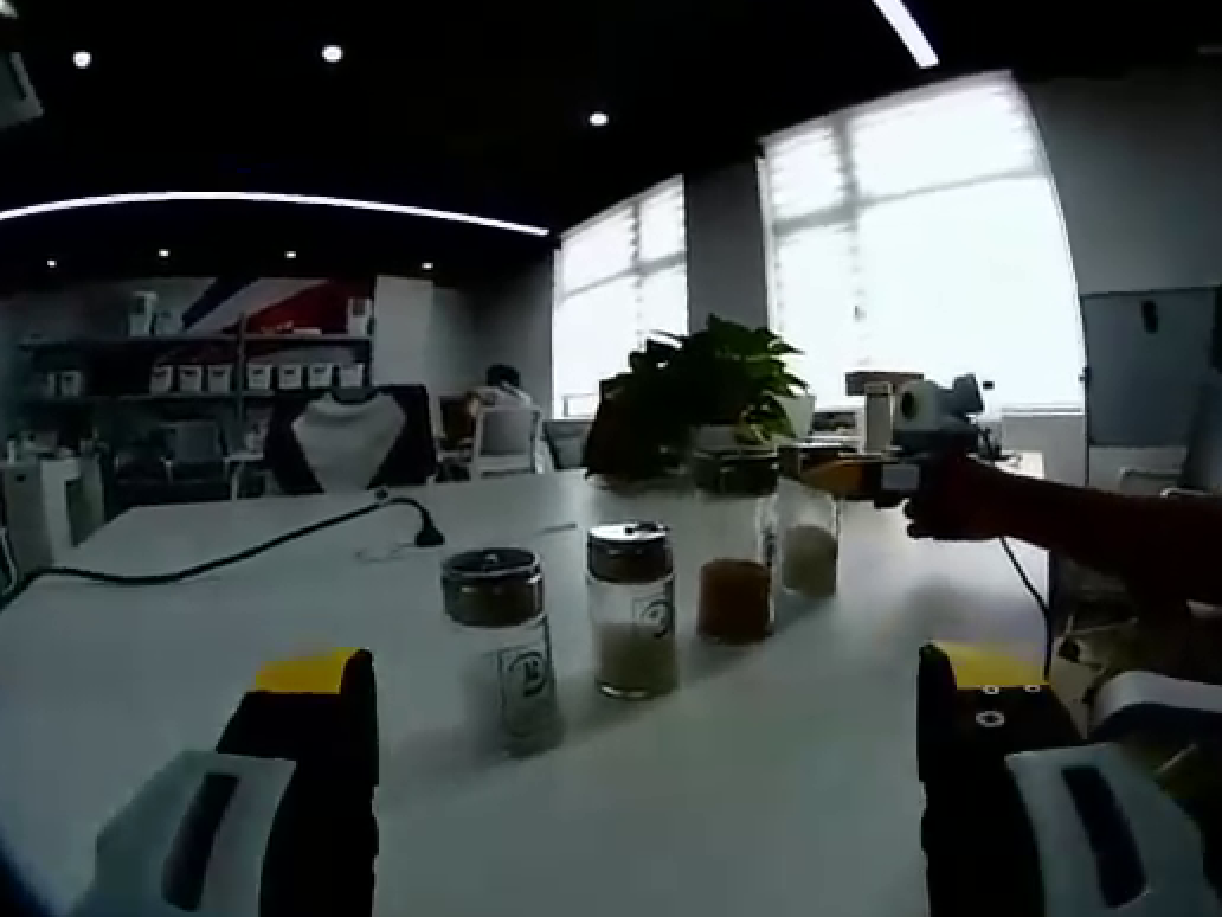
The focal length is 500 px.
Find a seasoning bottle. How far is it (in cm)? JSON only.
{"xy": [631, 586], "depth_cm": 23.6}
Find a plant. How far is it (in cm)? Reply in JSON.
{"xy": [725, 377], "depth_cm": 100.1}
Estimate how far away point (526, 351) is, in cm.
470.2
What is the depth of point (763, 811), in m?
0.144
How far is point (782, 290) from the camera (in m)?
2.715
